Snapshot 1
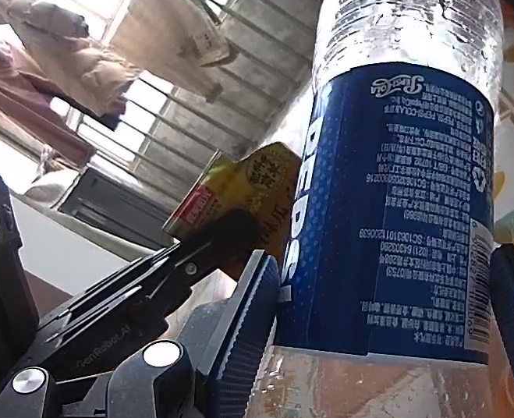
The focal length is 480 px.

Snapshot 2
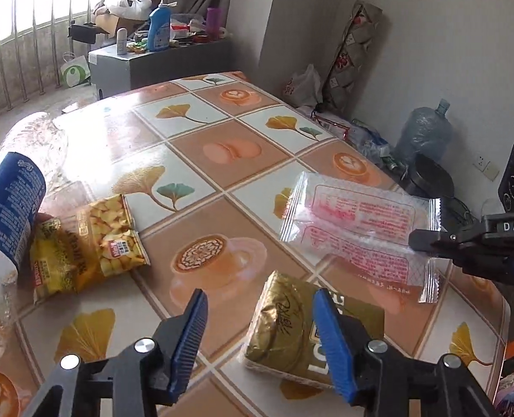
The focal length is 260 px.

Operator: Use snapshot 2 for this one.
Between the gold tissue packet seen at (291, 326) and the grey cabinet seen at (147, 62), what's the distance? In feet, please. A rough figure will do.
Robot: 3
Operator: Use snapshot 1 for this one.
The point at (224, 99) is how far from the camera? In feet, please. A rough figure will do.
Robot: 9
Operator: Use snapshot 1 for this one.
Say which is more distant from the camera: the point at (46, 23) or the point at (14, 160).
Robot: point at (14, 160)
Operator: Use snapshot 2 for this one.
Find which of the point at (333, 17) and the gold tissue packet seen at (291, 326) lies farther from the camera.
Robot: point at (333, 17)
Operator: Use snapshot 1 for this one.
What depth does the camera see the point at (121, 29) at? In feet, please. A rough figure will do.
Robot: 8
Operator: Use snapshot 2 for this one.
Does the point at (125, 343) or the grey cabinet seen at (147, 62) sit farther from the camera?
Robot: grey cabinet seen at (147, 62)
